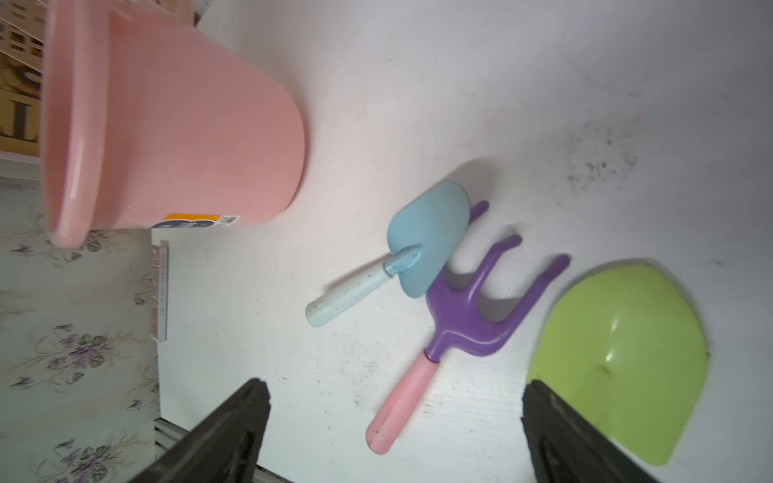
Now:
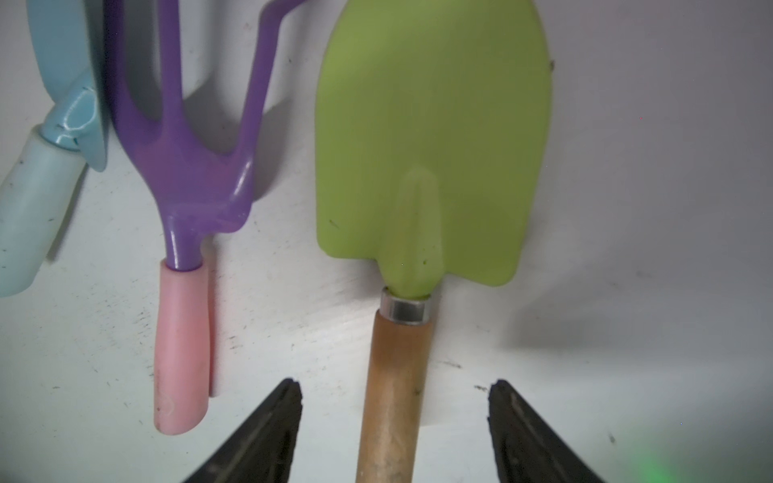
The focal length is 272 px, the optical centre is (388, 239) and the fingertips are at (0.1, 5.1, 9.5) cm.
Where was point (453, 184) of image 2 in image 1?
[629, 388]
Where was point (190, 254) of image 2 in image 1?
[439, 353]
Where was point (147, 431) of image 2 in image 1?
[330, 437]
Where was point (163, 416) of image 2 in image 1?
[377, 438]
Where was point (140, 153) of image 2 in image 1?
[436, 296]
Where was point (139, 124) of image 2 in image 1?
[443, 285]
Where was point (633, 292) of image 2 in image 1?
out of view
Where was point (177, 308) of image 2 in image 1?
[419, 379]
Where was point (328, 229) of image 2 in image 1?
[534, 377]
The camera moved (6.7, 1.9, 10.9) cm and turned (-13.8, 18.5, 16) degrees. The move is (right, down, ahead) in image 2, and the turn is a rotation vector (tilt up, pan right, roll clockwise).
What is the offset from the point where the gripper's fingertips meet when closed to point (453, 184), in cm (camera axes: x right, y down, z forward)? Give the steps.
In image 1: (629, 388)
Lens distortion: small, but non-square pixels can throw off triangulation
Depth by eye ≈ 9.1 cm
Right of the camera = (x - centre x) * depth / focal length = (453 - 388) * 9.1 / 272 = 2.2 cm
Down from the camera = (y - centre y) * depth / focal length = (184 - 239) * 9.1 / 272 = -1.8 cm
From the fingertips = (right, down, depth) - fingertips = (2.2, -1.8, 9.1) - (0.1, 5.1, 9.5) = (2.1, -6.9, -0.4) cm
Between the fingers? no
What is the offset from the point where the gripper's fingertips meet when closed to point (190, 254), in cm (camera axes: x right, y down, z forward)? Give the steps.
In image 1: (439, 353)
Lens distortion: small
Corrected for the turn = (439, 353) rotated by (13.8, -18.5, -16) degrees = (369, 276)
Disparity in x = 369 - 190 = 179 px
Pixels from centre = 369 - 388 = -19 px
Depth = (focal length * move right - pixels from centre * move ahead) / disparity = (272 * 6.7 - (-19) * 10.9) / 179 = (1822.4 - (-207.1)) / 179 = 2029.5 / 179 = 11.3 cm
Right of the camera = (x - centre x) * depth / focal length = (190 - 388) * 11.3 / 272 = -8.2 cm
Down from the camera = (y - centre y) * depth / focal length = (254 - 239) * 11.3 / 272 = 0.6 cm
From the fingertips = (right, down, depth) - fingertips = (-8.2, 0.6, 11.3) - (0.1, 5.1, 9.5) = (-8.3, -4.5, 1.8) cm
Between the fingers? no
